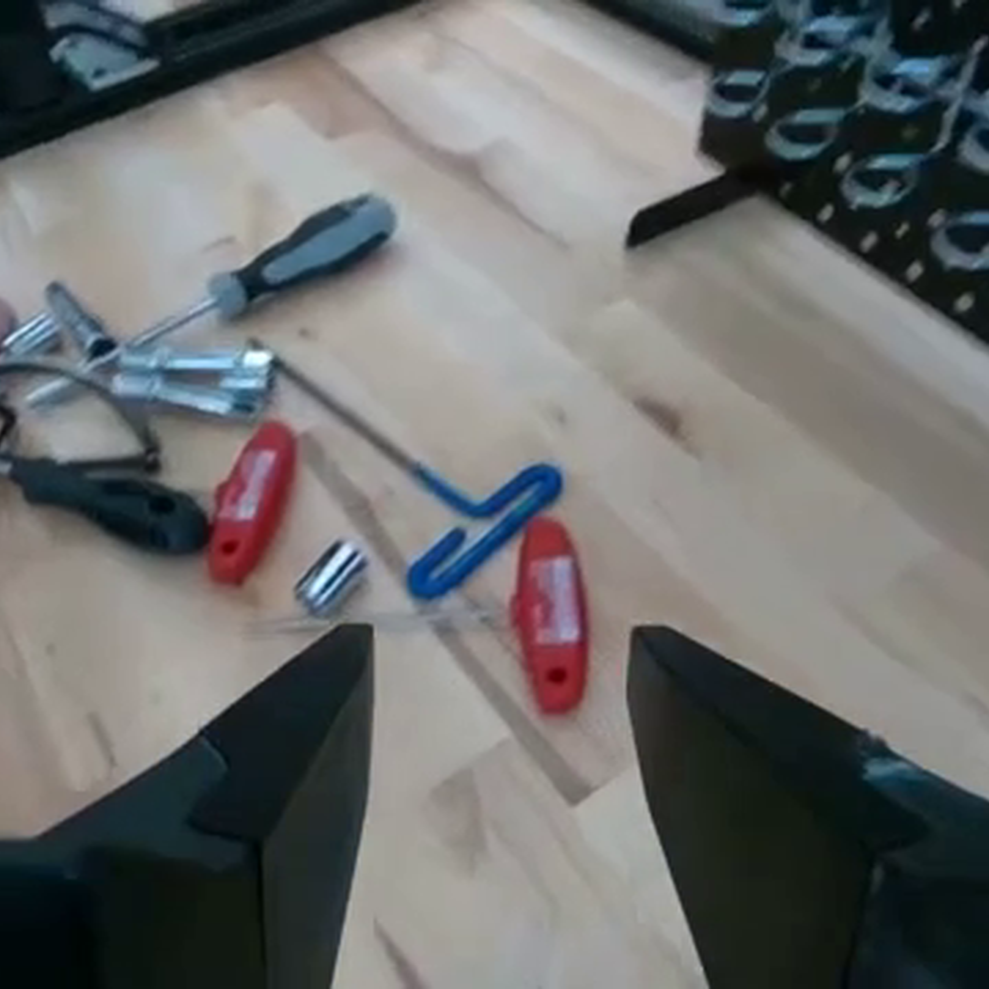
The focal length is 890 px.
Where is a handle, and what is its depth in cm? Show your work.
Pixel: (342, 234)
Edge pixels: (215, 299), (392, 210)
Apparent span = sqrt((392 - 215)^2 + (299 - 210)^2) = 198 px
Real span ≈ 10.0 cm
Distance = focal length * real span / apparent span = 890 * 10.0 / 198 = 44.9 cm
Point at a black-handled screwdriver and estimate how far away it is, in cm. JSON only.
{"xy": [146, 512], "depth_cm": 34.5}
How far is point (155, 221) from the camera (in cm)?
50.4
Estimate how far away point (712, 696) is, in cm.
8.4
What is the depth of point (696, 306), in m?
0.42
